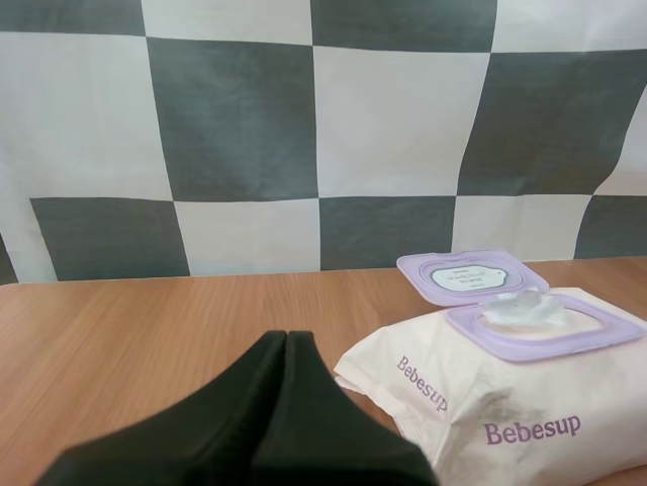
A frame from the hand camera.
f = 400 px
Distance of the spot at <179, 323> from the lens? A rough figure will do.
0.37 m.
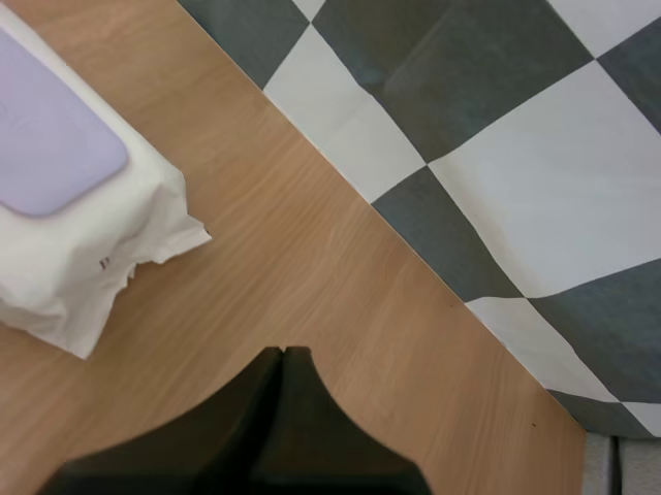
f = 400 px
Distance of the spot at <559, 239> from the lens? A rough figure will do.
0.32 m.
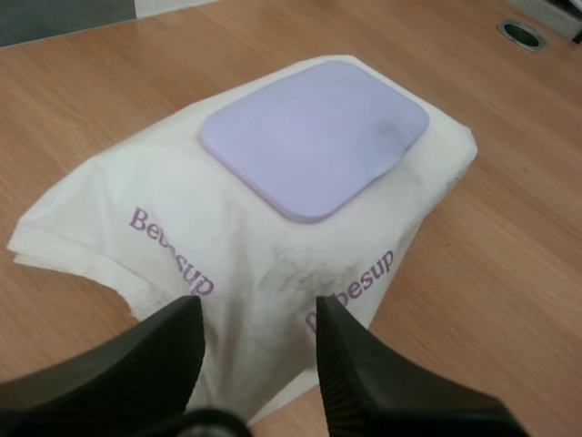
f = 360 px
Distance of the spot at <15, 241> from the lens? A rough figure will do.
0.13 m.
